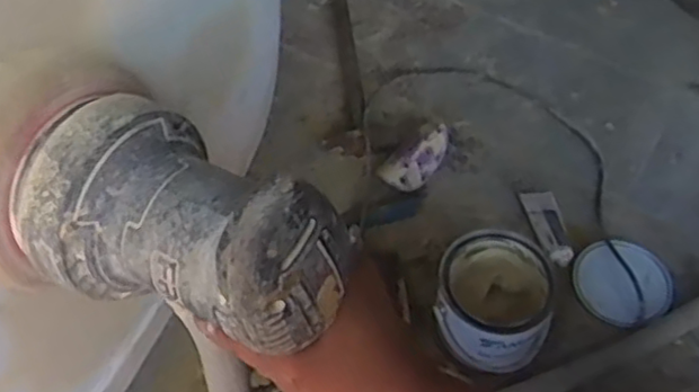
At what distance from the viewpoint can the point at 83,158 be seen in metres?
0.357

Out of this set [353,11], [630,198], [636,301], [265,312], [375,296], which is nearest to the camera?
[265,312]

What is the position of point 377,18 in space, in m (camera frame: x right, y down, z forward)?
(0.053, -0.341, 1.386)

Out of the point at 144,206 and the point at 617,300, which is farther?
the point at 617,300

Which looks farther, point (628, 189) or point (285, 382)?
point (628, 189)

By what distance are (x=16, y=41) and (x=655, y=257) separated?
950 millimetres

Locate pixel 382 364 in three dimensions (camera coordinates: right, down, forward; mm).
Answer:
(18, 92, 394)

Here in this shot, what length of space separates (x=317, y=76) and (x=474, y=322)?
60.9cm

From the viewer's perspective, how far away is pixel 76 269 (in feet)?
1.227

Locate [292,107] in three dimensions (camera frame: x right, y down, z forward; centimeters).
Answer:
(-10.2, -15.8, 128.9)

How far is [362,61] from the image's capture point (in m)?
1.326

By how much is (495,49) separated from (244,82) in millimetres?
825

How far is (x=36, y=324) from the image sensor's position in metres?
0.477

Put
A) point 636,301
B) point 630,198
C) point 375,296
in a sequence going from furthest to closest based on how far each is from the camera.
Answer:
1. point 630,198
2. point 636,301
3. point 375,296

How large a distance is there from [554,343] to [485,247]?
7.12 inches

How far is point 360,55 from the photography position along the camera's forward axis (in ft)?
4.368

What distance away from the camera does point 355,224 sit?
3.610 feet

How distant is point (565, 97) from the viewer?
125.7cm

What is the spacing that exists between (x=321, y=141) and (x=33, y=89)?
0.861 metres

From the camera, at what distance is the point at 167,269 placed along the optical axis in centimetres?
35.4

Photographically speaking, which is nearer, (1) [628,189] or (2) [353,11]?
(1) [628,189]

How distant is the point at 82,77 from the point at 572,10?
115.9cm

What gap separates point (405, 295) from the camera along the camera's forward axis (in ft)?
3.472
